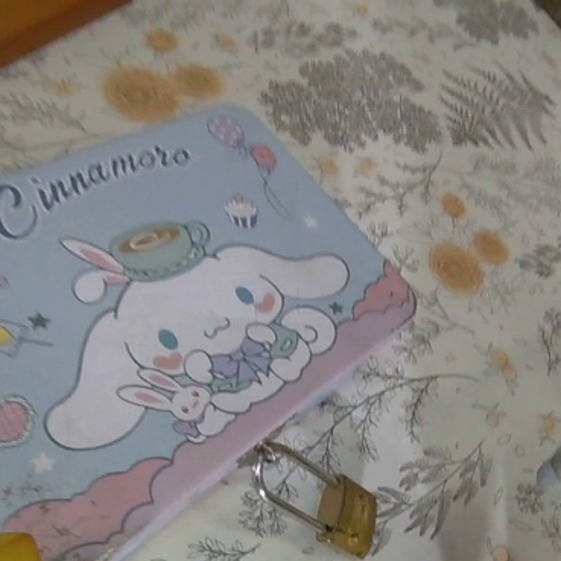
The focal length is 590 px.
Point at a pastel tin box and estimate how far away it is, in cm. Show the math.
Pixel: (126, 307)
Endpoints: (12, 175), (240, 456)
Apparent size = √((240 - 12)² + (456 - 175)²) = 362 px
True size ≈ 12.7 cm
Distance = focal length × true size / apparent size = 590 × 12.7 / 362 = 20.7 cm
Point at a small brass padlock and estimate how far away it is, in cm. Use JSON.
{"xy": [342, 522], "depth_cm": 24.9}
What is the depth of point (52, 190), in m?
0.21
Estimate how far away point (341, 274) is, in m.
0.24
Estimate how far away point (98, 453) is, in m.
0.17
